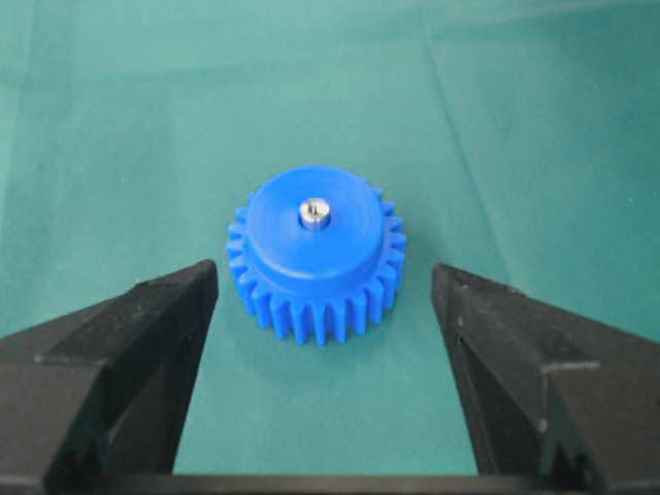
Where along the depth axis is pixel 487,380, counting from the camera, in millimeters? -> 127 millimeters
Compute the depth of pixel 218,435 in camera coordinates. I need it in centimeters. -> 28.0 centimeters
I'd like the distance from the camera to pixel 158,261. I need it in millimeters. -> 327 millimeters
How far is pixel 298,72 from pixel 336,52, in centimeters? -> 2.8 centimeters
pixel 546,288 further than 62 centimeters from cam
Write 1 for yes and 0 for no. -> 0
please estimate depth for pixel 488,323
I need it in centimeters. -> 12.0 centimeters
